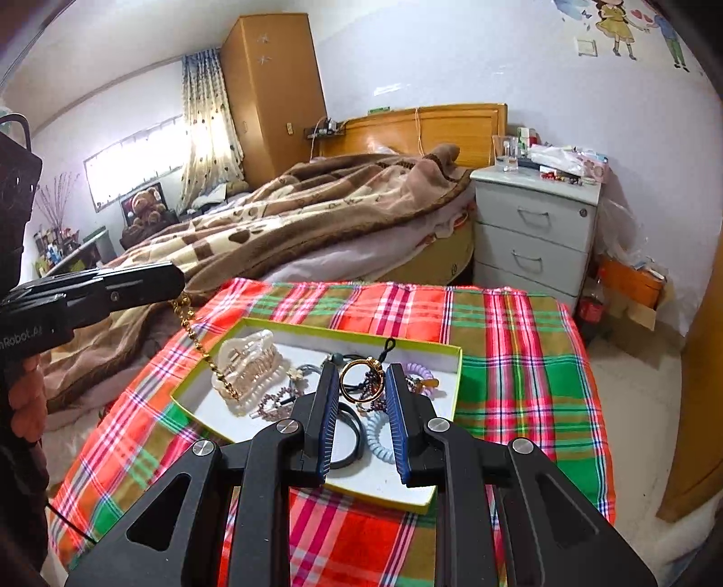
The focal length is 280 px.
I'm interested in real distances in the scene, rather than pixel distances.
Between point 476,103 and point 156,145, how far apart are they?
257.7 centimetres

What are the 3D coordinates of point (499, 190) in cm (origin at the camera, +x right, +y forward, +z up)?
(41.0, 69.7, 33.2)

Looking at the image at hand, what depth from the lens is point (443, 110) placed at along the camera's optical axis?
1045mm

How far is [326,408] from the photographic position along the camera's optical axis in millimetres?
90

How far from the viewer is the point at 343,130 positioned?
165.3cm

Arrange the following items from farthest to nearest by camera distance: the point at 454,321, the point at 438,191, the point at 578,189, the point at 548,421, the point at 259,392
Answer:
the point at 438,191 → the point at 578,189 → the point at 454,321 → the point at 259,392 → the point at 548,421

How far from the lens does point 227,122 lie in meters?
1.940

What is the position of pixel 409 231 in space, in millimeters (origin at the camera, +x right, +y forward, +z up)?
(131, 706, 187)

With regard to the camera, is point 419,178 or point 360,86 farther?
point 360,86

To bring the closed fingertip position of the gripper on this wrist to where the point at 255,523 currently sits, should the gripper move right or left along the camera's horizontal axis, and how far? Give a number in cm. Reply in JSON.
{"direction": "left", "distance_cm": 2.4}

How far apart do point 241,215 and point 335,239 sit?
66.1 centimetres

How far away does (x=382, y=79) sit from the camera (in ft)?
4.250

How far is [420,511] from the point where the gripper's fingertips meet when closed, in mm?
119

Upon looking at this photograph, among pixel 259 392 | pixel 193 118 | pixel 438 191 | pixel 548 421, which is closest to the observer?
pixel 548 421

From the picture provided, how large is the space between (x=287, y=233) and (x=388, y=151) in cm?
100.7

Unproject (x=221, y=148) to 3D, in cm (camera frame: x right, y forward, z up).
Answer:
(-128.4, 205.7, 143.7)

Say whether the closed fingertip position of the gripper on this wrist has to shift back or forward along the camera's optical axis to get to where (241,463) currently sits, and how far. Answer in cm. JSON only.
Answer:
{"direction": "back", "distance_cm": 6.3}

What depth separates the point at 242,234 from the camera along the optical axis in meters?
0.849

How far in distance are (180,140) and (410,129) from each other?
209.0 centimetres

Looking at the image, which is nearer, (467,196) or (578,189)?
(578,189)

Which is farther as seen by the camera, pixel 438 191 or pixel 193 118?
pixel 193 118

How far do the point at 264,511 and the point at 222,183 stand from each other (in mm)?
2768

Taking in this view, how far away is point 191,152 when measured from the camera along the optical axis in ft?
6.156

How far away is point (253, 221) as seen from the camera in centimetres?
100.5

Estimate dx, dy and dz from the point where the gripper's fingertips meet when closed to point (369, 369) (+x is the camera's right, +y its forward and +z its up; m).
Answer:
(0.009, 0.154, -0.032)

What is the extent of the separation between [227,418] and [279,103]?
2.121 meters

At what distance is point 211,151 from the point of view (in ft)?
6.628
